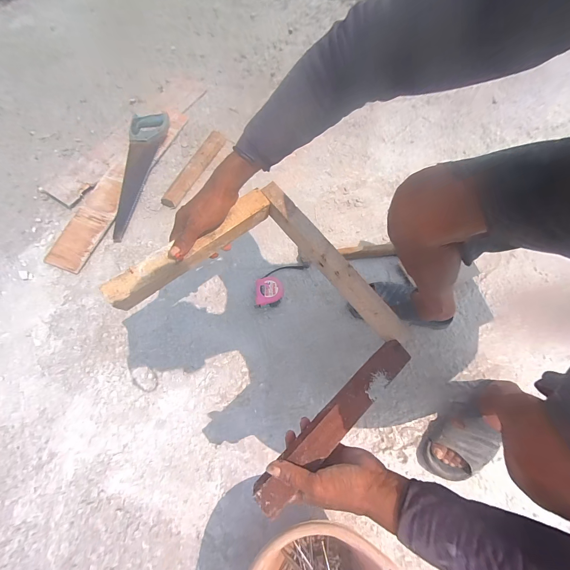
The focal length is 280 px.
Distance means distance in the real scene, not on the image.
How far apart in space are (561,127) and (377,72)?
1.297 m

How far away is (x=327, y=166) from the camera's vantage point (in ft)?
3.401

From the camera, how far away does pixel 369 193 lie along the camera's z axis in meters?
0.971

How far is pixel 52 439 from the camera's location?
2.218 ft

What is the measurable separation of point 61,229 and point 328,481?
1129mm

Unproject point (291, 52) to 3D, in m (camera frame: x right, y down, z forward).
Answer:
(0.032, -1.116, 1.349)

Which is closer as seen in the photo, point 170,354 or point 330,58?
point 330,58

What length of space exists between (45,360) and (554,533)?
40.63 inches

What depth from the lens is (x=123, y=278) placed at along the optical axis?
1.282 ft

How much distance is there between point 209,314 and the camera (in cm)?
78.8

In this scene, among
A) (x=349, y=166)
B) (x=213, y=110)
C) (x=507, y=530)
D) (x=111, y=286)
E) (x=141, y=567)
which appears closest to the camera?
(x=507, y=530)

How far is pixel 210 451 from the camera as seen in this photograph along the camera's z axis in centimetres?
65.9

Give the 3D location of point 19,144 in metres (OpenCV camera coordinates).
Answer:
(-1.076, -0.568, 1.134)

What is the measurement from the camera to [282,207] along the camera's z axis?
451 millimetres

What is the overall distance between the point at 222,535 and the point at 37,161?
1403 mm

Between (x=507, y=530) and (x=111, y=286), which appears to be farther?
(x=111, y=286)

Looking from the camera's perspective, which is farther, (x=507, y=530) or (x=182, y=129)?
(x=182, y=129)

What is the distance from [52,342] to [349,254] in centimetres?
88.6

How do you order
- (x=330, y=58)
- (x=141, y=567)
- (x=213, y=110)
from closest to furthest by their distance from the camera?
(x=330, y=58), (x=141, y=567), (x=213, y=110)

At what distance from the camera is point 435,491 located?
305 millimetres

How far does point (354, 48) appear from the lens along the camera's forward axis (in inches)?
11.96

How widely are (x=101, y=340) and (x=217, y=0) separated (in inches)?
78.30

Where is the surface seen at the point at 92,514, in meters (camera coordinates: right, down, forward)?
(-0.419, 0.498, 0.610)
